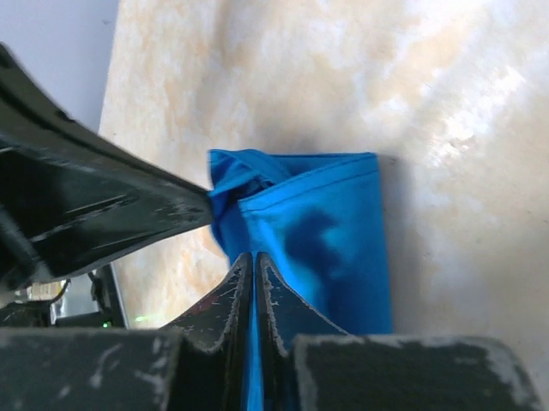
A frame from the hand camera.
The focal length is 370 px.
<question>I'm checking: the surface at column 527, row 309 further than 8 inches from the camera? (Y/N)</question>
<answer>N</answer>
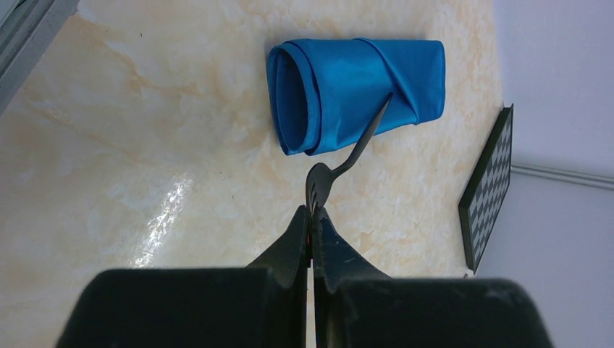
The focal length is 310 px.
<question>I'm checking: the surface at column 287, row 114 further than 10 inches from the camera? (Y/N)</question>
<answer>N</answer>
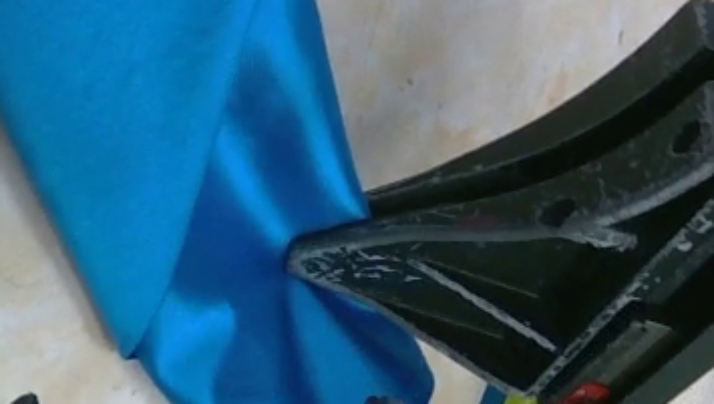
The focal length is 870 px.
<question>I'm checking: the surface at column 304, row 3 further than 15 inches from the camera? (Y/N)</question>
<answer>N</answer>
